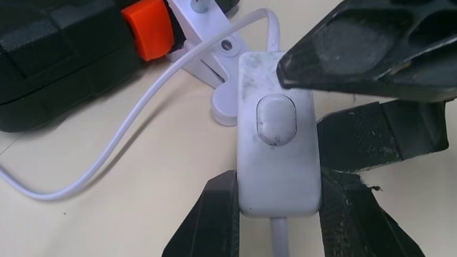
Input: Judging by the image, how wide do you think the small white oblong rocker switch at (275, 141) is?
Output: 0.9 inches
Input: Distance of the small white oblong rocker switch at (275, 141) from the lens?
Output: 3.4 inches
